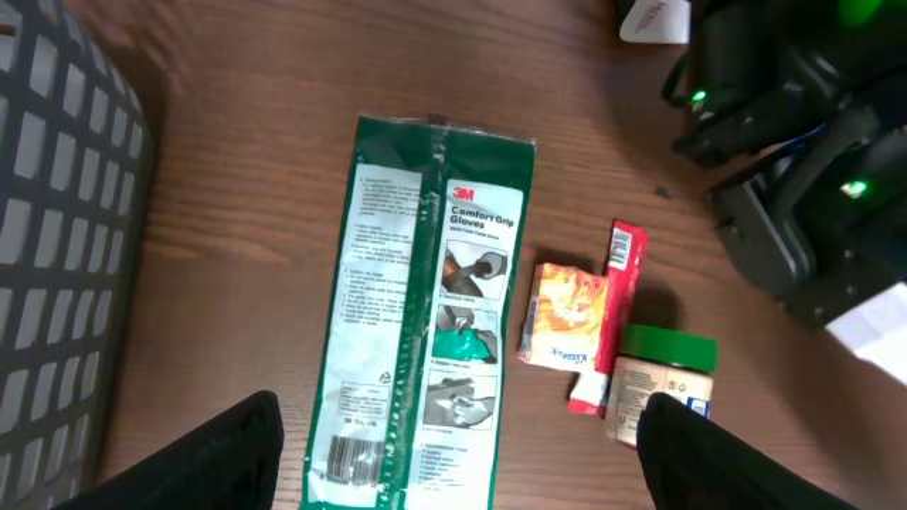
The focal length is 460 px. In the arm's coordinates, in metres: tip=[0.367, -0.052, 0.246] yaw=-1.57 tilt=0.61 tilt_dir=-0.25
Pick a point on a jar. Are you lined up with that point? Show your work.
Jar: at (666, 361)
Going straight down, the gripper lands at: (395, 346)
Error right in the image ≈ 0.179 m
Error up in the image ≈ -0.008 m
Image right, in the arm's axes = (cos(yaw), sin(yaw)) = (cos(-1.57), sin(-1.57)) = (0.001, -1.000)
Image up, in the arm's axes = (-sin(yaw), cos(yaw)) = (1.000, 0.001)
Move = error right × image right + error up × image up = 0.179 × (0.001, -1.000) + (-0.008) × (1.000, 0.001) = (-0.008, -0.179) m
New position = tip + move = (0.367, -0.052) + (-0.008, -0.179) = (0.359, -0.231) m
Length of the move = √((-0.008)² + (-0.179)²) = 0.179 m
Lined up (within 0.02 m)? 0.179 ≥ 0.02, so no
